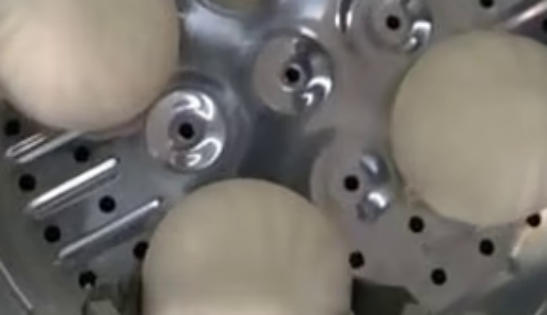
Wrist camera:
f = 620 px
**Question:** please estimate depth for pixel (338, 68)
No need to be exact.
**Answer:** 271 mm

**Question:** distance from camera to pixel (293, 212)? No need to be exact.
**Answer:** 235 mm

**Question:** Has pixel (530, 276) got more than 600 mm of space between it and the camera? Write 1 for yes and 0 for no.
**Answer:** 0

**Question:** How far would I have to move to get from pixel (91, 170) to pixel (293, 212) in a straight line? No need to be exact.
**Answer:** 85 mm

**Question:** Guess how far pixel (234, 40) is from the lens. No need to be exact.
**Answer:** 266 mm

**Question:** How far off is pixel (91, 170) from whoever took this picture? No need to be exact.
**Answer:** 249 mm

**Question:** What's the distance to pixel (159, 265) from the camera position? No need to be exact.
**Answer:** 229 mm

**Question:** Between pixel (159, 265) and pixel (121, 257), what's the distance? No need to be exact.
**Answer:** 25 mm

